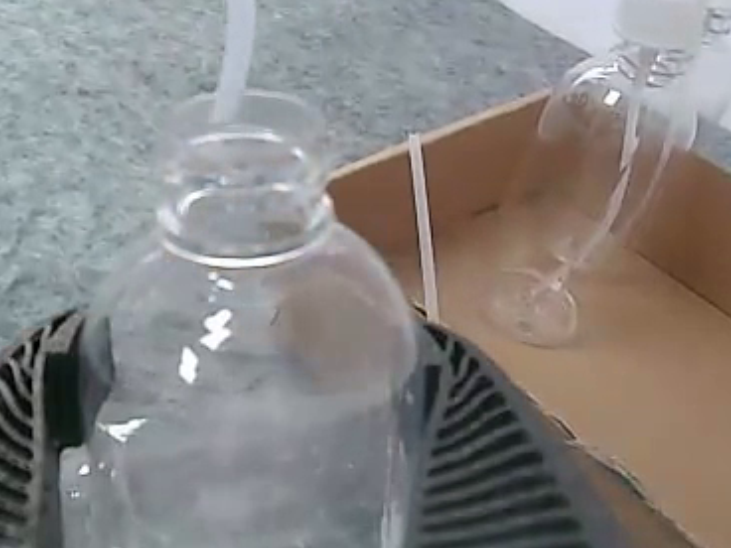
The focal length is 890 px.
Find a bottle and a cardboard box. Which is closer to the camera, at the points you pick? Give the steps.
Bottle: pixel (618, 120), depth ≈ 26.1 cm
Cardboard box: pixel (710, 394), depth ≈ 29.8 cm
Compare the depths: 26.1 < 29.8
Closer to the camera: bottle
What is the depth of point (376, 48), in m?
0.452
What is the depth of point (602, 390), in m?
0.292
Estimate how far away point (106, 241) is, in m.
0.304
